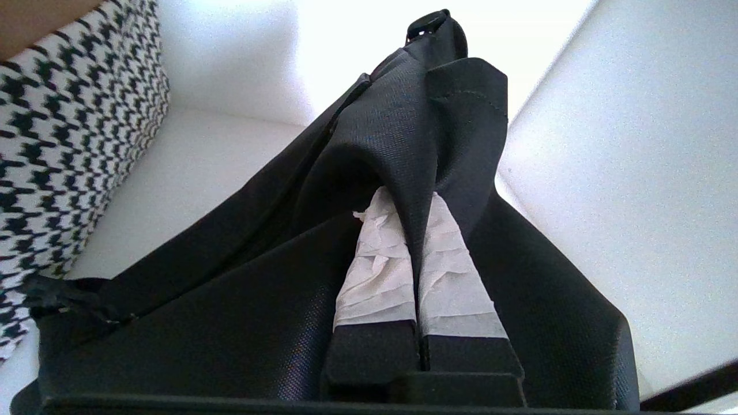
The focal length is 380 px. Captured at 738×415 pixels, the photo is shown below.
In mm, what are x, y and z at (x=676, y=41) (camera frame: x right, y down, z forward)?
(377, -213, 470)

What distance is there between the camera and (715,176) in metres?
0.445

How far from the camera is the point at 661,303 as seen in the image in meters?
0.498

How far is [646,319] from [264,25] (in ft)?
2.182

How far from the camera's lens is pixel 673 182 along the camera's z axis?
0.480 metres

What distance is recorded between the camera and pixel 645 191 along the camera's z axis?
0.509 metres

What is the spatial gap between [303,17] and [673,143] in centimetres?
51.4

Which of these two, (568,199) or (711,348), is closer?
(711,348)

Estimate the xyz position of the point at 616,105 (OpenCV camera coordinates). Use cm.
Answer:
(34.2, -15.1, 53.2)

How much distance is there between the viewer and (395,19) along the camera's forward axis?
0.534 m

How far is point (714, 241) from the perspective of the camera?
44.7 cm

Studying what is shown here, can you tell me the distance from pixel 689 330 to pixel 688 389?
7.3 cm

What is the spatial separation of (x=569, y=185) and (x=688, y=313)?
0.759ft

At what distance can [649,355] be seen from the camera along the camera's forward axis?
511mm

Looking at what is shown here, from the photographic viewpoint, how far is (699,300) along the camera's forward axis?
1.519 ft

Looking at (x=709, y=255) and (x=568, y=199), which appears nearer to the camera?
(x=709, y=255)
